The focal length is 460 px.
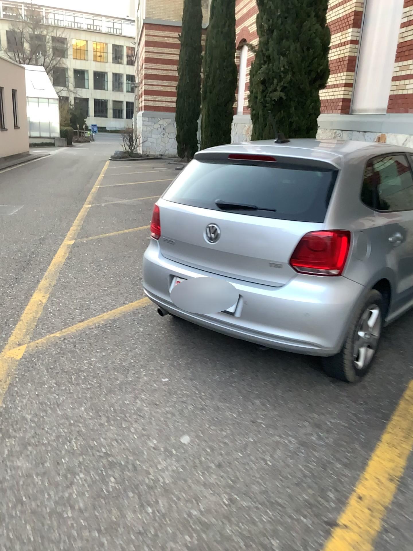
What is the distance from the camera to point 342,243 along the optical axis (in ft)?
7.82

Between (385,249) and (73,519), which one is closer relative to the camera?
(73,519)

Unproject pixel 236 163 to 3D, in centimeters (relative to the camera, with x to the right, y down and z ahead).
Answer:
(19, -66, 287)

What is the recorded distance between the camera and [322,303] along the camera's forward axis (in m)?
2.39

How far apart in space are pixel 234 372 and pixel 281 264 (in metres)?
0.84

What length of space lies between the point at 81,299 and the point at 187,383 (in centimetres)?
161

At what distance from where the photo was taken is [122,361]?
3068 mm

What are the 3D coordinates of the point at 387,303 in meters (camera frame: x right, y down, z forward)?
(1.20, 0.23, 3.03)

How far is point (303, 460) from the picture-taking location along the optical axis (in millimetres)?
2166

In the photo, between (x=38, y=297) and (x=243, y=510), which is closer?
(x=243, y=510)

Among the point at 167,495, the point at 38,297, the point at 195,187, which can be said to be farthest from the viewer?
the point at 38,297

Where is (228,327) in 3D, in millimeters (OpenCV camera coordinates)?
(131, 338, 2680)

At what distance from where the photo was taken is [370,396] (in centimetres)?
276

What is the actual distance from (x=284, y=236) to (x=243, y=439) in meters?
1.07

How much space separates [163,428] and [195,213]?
1.23 m

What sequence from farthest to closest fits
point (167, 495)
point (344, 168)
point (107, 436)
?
point (344, 168) → point (107, 436) → point (167, 495)

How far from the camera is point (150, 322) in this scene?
366 centimetres

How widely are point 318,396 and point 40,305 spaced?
7.91 feet

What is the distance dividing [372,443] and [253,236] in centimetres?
123

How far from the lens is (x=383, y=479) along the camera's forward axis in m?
2.06

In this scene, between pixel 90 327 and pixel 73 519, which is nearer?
pixel 73 519

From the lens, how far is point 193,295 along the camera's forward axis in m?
2.83

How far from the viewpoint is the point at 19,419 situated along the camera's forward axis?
2430 millimetres
